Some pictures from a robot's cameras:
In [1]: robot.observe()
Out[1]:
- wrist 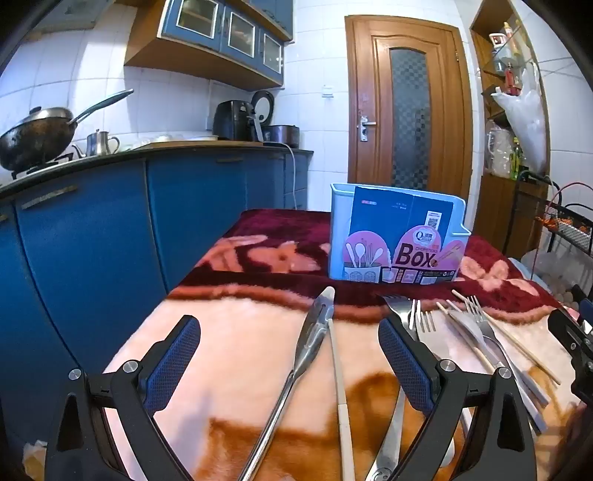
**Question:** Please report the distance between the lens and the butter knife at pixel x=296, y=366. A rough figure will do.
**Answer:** 151 millimeters

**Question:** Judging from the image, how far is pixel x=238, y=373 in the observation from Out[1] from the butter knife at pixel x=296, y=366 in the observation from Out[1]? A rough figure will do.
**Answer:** 43 millimeters

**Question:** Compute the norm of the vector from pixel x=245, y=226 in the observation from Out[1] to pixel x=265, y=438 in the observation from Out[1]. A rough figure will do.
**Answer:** 398 millimeters

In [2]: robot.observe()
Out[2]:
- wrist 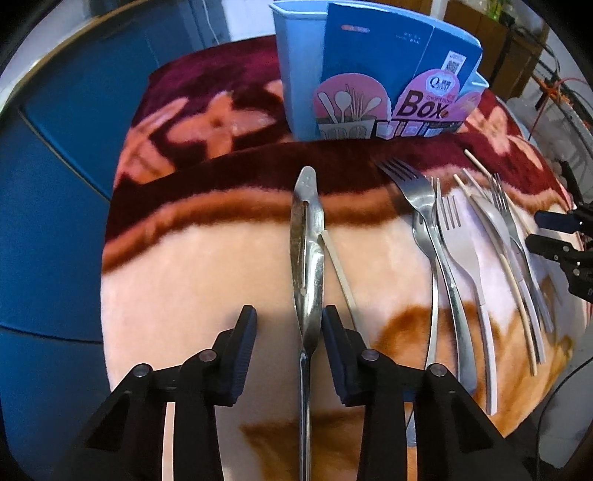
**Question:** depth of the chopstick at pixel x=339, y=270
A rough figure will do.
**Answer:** 130 millimeters

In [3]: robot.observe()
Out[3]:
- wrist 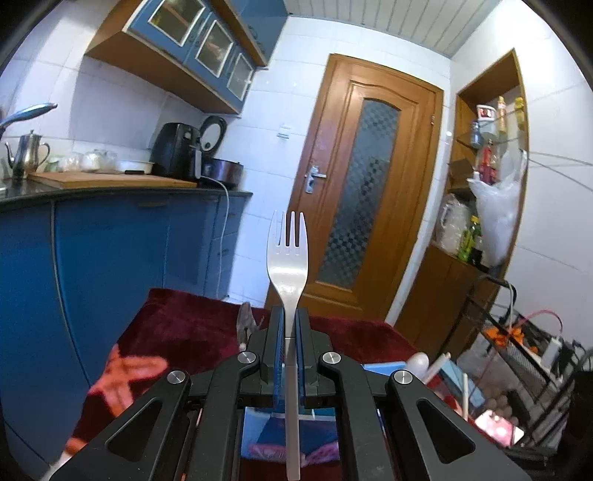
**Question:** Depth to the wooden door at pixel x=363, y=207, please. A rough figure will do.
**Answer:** 1379 millimeters

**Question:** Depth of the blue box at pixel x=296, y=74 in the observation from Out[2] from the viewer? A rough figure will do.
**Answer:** 112 millimeters

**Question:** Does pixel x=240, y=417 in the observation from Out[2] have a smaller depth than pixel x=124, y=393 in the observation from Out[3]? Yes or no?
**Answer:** yes

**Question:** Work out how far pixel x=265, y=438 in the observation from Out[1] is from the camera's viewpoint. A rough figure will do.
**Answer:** 97 millimeters

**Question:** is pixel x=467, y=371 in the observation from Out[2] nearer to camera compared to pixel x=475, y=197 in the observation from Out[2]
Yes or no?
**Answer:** yes

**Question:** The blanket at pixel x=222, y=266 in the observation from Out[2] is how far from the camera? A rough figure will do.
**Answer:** 136 millimeters

